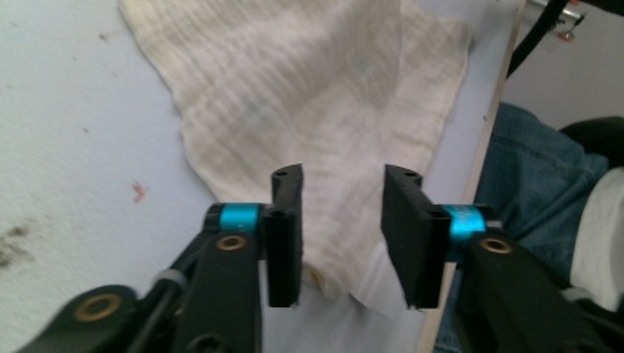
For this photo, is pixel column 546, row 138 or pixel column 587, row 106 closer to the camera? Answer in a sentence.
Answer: Pixel column 546, row 138 is nearer the lens.
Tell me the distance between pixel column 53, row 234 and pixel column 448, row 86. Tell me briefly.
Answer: Just about 26.3 cm.
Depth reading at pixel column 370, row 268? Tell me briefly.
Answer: Approximately 15.4 cm.
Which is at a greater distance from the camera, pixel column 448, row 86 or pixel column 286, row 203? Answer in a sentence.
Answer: It would be pixel column 448, row 86.
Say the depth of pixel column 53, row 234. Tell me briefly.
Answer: 14.2 cm.
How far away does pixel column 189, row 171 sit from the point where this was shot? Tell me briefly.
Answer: Depth: 17.0 cm.
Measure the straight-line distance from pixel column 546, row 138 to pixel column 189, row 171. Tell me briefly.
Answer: Around 36.1 cm.
